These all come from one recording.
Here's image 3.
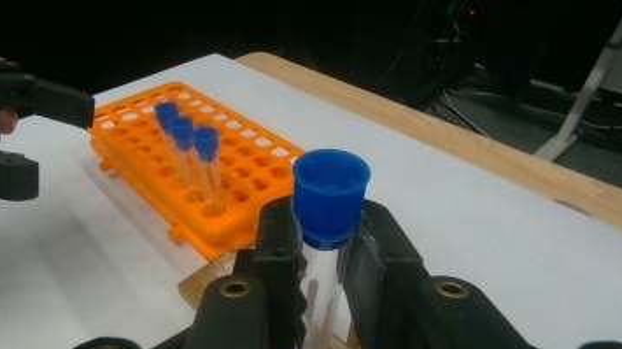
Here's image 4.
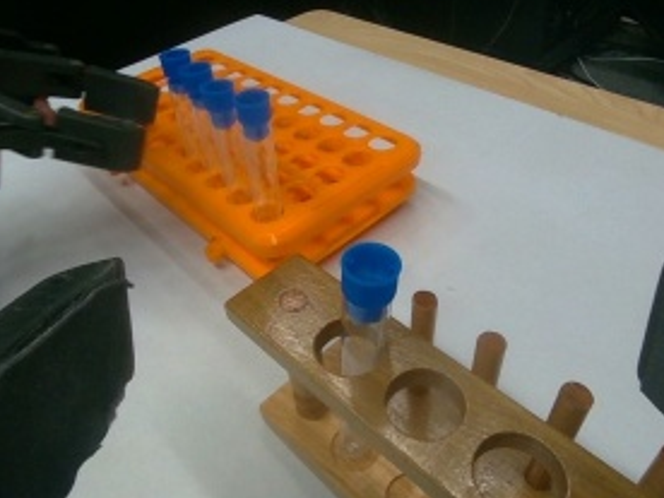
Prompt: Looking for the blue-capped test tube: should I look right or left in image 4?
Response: left

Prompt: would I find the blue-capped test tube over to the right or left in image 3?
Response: left

